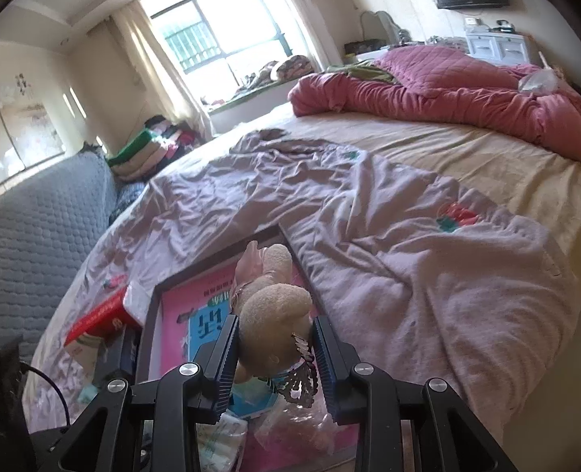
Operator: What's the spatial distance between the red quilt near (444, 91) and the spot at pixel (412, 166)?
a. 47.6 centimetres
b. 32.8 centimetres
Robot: b
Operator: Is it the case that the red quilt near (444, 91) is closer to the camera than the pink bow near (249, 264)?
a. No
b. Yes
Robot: a
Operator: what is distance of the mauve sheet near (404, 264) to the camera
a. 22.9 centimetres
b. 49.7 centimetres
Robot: a
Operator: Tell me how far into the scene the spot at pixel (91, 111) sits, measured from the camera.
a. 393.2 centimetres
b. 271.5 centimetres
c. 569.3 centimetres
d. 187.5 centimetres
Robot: d
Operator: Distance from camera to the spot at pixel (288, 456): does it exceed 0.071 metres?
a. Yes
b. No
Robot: a
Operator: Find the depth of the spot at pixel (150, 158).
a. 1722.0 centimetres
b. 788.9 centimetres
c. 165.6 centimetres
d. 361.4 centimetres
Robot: c
